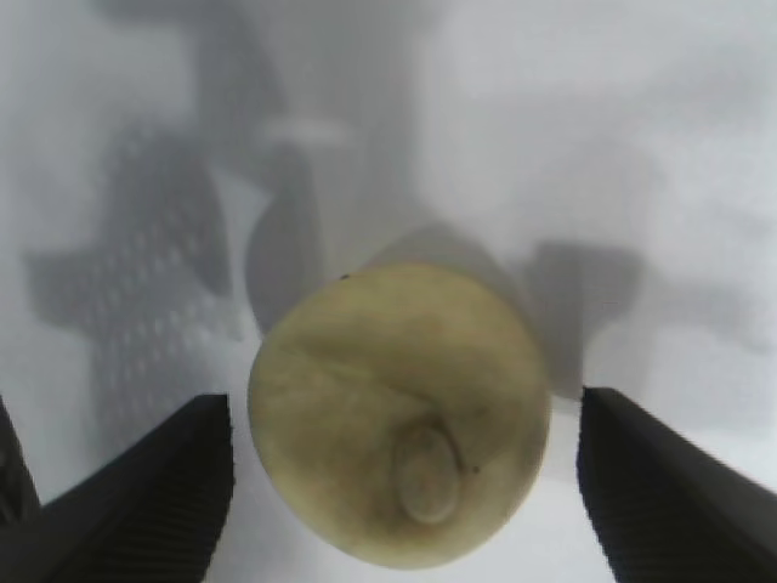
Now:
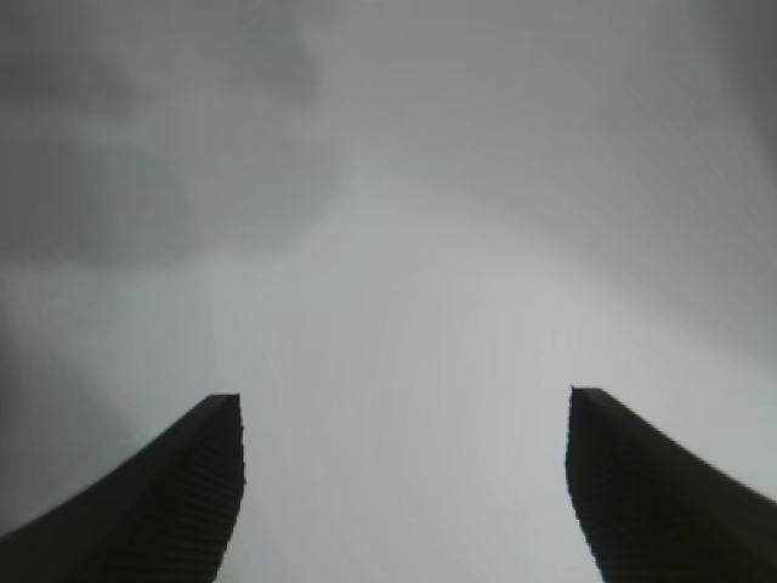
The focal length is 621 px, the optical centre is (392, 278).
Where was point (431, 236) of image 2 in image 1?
[485, 177]
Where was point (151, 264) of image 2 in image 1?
[58, 279]
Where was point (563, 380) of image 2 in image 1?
out of view
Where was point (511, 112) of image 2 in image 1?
out of view
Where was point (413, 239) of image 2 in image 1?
[450, 189]
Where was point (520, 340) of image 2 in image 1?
[706, 373]
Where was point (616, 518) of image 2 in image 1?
on the gripper
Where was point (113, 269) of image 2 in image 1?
[16, 291]
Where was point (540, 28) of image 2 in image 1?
out of view
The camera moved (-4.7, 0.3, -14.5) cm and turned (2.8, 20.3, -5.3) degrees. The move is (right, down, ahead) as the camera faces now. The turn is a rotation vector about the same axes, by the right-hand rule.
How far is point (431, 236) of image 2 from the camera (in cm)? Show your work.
Same point in image 1: (485, 177)
Lens distortion: small
With the camera's turn undone = (485, 177) rotated by (-2.8, -20.3, 5.3) degrees = (271, 206)
Parallax in x = 271 - 431 = -160 px
Pixels from centre = 271 - 392 = -121 px
Depth = (focal length * move right - pixels from centre * move ahead) / parallax = (621 * (-4.7) - (-121) * (-14.5)) / (-160) = (-2918.7 - 1754.5) / (-160) = -4673.2 / (-160) = 29.2 cm
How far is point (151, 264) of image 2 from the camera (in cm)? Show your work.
Same point in image 1: (58, 279)
Lens distortion: small
With the camera's turn undone = (58, 279) rotated by (-2.8, -20.3, 5.3) degrees = (-311, 261)
Parallax in x = -311 - 151 = -462 px
Pixels from centre = -311 - 392 = -703 px
Depth = (focal length * move right - pixels from centre * move ahead) / parallax = (621 * (-4.7) - (-703) * (-14.5)) / (-462) = (-2918.7 - 10193.5) / (-462) = -13112.2 / (-462) = 28.4 cm
